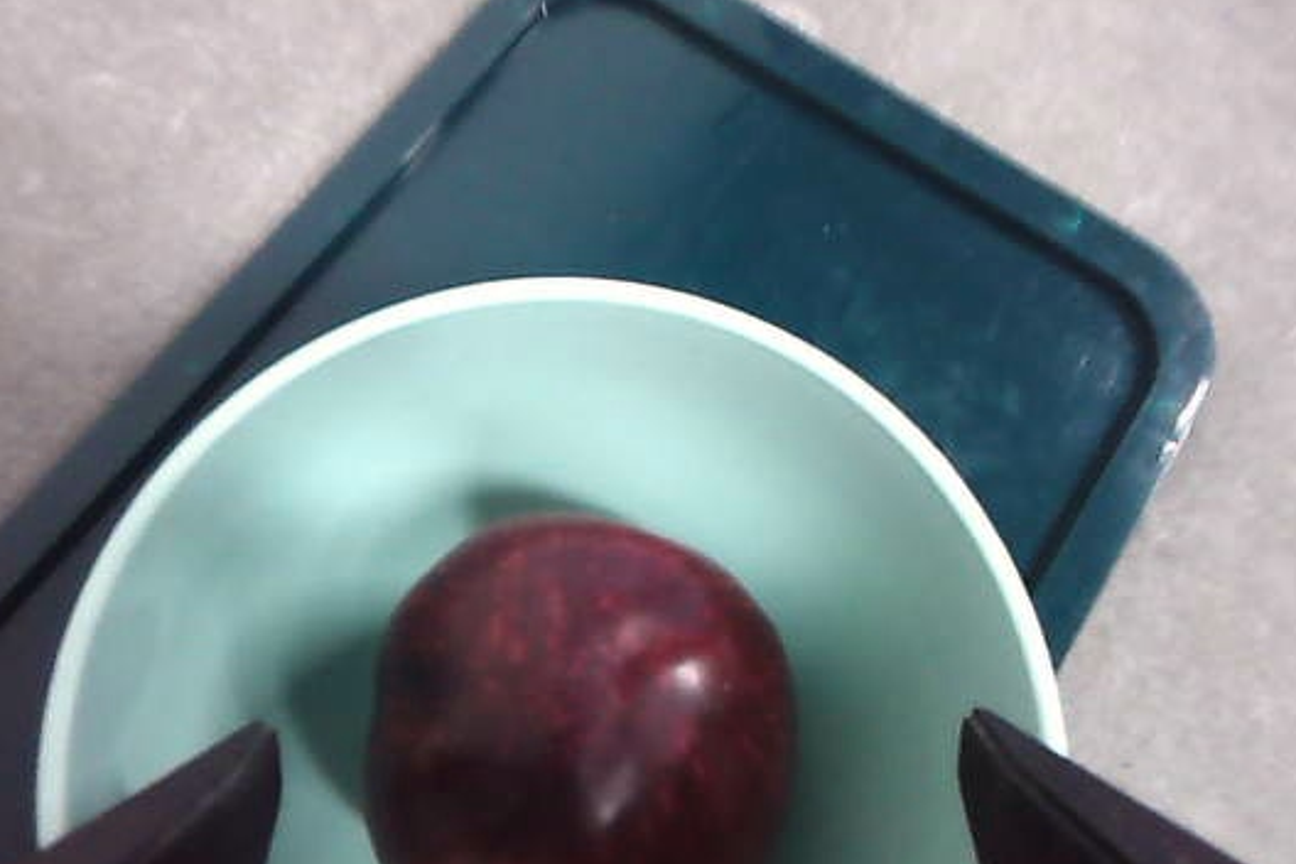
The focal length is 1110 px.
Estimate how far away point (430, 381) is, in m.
0.167
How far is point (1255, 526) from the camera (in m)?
0.216
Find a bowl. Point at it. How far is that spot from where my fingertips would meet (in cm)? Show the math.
Where the fingertips would meet: at (634, 748), depth ≈ 12.3 cm
Bowl: at (467, 406), depth ≈ 17.3 cm
Ahead = object depth − fingertip depth = 17.3 − 12.3 = 5.0 cm
Right of the fingertips ≈ -2.6 cm
Down from the fingertips ≈ -4.1 cm
Straight-line distance = √(ahead² + right² + down²) = √(5.0² + (-2.6)² + (-4.1)²) = 7.0 cm
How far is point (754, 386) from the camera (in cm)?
16.2
